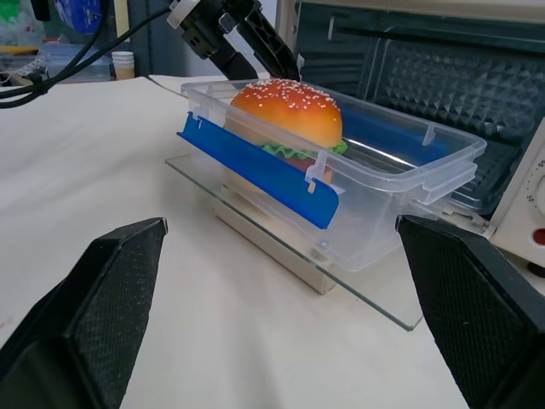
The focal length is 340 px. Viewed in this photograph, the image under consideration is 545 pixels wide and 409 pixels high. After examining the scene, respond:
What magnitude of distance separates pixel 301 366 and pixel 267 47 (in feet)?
0.85

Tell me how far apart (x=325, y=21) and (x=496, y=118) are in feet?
0.64

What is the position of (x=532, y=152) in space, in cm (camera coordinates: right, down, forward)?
(19.6, -3.9, 24.3)

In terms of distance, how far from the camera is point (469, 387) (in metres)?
0.07

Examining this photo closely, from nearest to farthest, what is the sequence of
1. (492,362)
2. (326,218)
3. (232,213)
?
(492,362), (326,218), (232,213)

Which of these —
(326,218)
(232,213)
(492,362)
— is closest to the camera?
(492,362)

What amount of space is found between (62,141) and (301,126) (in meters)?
0.32

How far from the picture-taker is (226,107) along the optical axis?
0.24m

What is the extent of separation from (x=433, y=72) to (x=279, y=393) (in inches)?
12.94

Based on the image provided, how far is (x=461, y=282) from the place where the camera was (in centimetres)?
7.0

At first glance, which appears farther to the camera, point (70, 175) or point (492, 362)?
point (70, 175)

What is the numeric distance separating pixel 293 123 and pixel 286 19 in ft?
0.60

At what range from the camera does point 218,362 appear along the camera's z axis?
0.18m

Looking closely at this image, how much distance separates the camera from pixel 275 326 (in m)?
0.21

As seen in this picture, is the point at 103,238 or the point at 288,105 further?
the point at 288,105

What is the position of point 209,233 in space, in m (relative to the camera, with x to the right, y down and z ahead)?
(-0.049, 0.024, 0.283)

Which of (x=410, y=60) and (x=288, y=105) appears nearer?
(x=288, y=105)

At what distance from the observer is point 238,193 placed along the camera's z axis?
26.8 centimetres

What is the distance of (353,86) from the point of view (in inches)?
15.40

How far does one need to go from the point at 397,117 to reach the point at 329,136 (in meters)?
0.10

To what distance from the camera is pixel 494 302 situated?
0.06m

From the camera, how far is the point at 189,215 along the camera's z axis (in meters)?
0.30

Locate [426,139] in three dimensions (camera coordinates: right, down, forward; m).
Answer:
(0.139, -0.058, 0.292)
